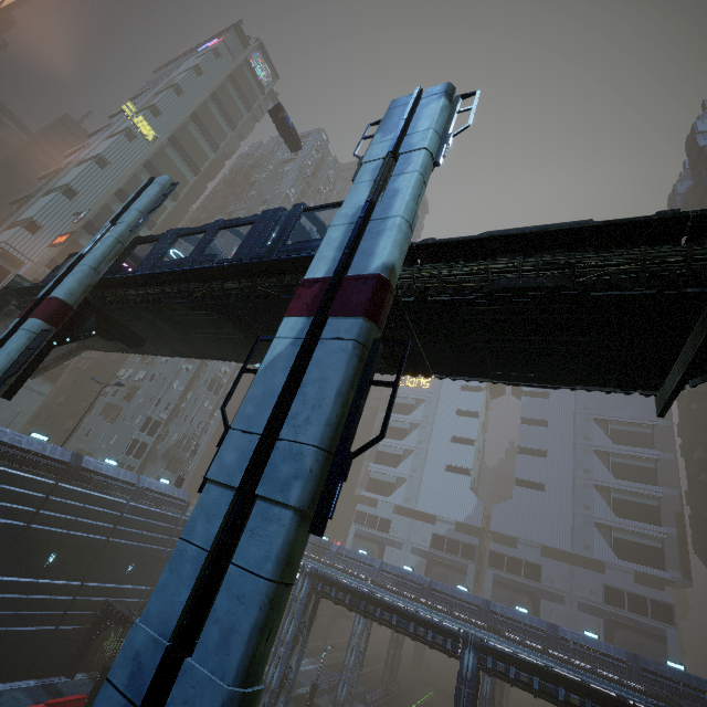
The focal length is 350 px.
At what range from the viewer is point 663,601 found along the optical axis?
4881cm

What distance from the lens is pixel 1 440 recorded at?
2302 centimetres

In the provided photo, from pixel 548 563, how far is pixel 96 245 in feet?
228

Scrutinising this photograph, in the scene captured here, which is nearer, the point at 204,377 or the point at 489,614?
the point at 489,614

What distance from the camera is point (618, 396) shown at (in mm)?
65000

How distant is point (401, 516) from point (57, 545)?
55.4 metres

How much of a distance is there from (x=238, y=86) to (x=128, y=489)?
62.4 m

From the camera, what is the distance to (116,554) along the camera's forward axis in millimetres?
29250

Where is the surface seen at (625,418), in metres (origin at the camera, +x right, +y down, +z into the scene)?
(48.17, 11.43, 62.53)

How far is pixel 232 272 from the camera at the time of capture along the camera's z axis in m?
11.8

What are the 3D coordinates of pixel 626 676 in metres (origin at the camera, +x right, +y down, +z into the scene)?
(22.95, 27.12, 29.67)

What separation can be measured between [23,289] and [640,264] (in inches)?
1076

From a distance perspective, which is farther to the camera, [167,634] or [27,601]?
[27,601]

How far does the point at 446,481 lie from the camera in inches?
2702

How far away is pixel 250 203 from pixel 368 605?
6305 centimetres

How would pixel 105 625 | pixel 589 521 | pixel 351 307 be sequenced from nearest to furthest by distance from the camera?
pixel 351 307 < pixel 105 625 < pixel 589 521

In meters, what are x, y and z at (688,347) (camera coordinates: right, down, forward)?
(7.03, -0.13, 7.41)

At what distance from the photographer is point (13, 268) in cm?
3788

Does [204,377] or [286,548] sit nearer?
[286,548]

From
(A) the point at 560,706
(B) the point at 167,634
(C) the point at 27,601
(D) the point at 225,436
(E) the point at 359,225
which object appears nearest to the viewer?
(B) the point at 167,634

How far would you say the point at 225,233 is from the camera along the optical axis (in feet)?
188

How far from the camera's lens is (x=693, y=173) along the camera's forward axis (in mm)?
62781

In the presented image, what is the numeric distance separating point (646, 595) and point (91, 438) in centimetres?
8075
